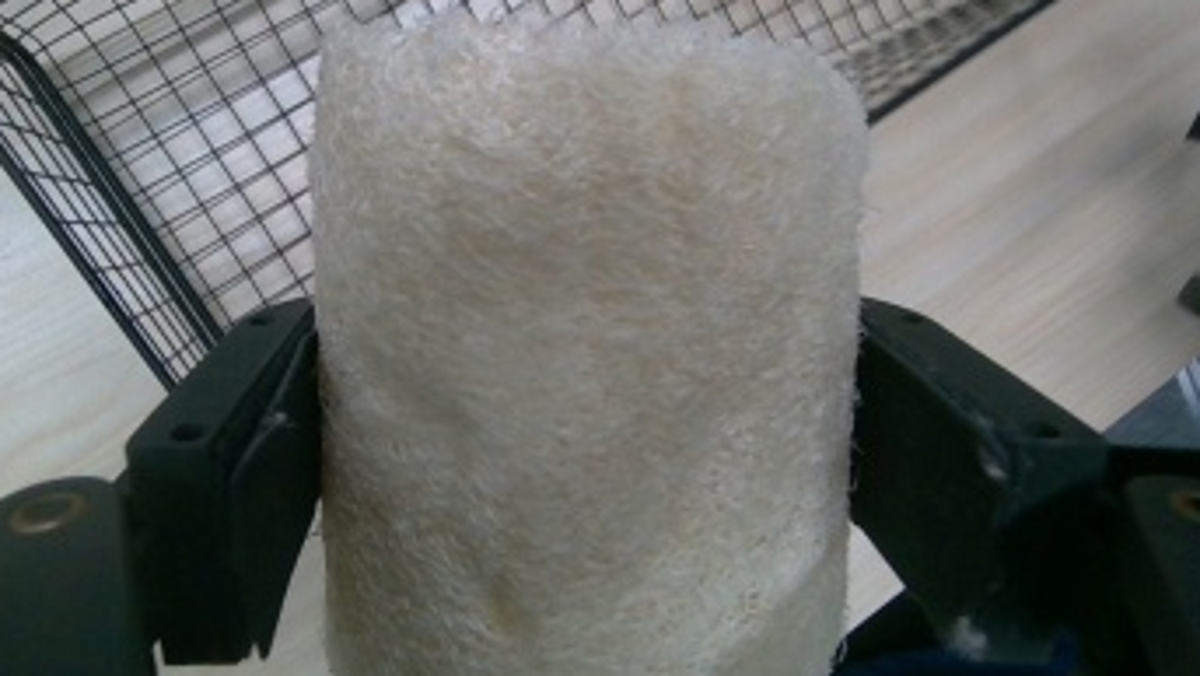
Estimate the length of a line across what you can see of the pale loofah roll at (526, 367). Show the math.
Actual size ≈ 5.7 cm
Edge pixels: (323, 367), (851, 367)
Size in pixels = 851 - 323 = 528 px
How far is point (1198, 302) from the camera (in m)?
0.289
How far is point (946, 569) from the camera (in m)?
0.075
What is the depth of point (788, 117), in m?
0.071
